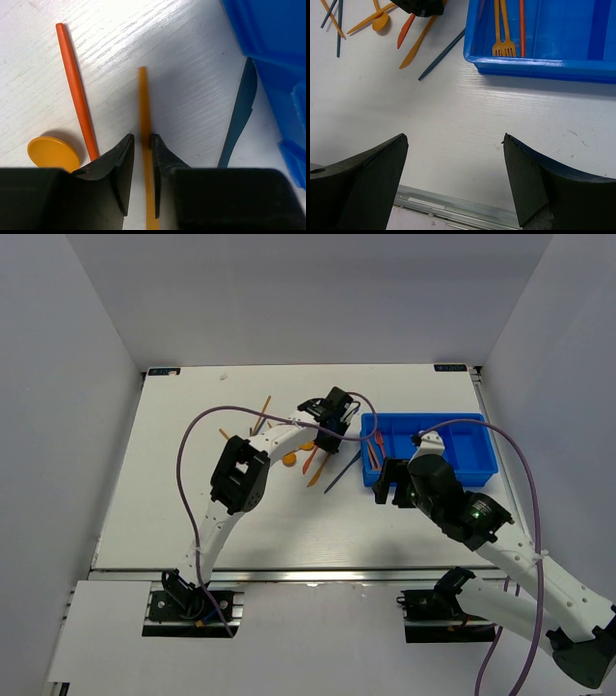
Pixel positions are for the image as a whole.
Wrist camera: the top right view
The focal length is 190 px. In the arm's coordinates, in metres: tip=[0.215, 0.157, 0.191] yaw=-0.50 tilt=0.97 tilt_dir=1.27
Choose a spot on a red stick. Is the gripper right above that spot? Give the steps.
Red stick: at (522, 24)
Spot straight below the gripper: (488, 133)
Error right in the image ≈ 0.057 m
Error up in the image ≈ 0.177 m
Image right, in the arm's axes = (cos(yaw), sin(yaw)) = (cos(-0.50), sin(-0.50)) = (0.878, -0.479)
Image up, in the arm's axes = (-sin(yaw), cos(yaw)) = (0.479, 0.878)
Move = error right × image right + error up × image up = 0.057 × (0.878, -0.479) + 0.177 × (0.479, 0.878) = (0.135, 0.128) m
New position = tip + move = (0.215, 0.157) + (0.135, 0.128) = (0.350, 0.285) m
Distance to move = √(0.135² + 0.128²) = 0.186 m
Lined up (within 0.02 m)? 0.186 ≥ 0.02, so no
